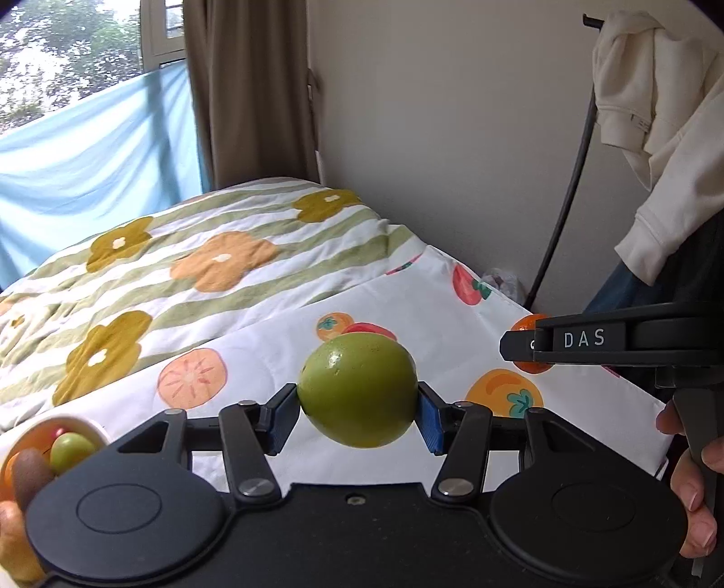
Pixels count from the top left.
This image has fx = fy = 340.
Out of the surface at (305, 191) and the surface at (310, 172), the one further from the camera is the surface at (310, 172).
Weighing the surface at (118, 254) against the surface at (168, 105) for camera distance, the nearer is the surface at (118, 254).
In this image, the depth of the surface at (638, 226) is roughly 0.27 m.
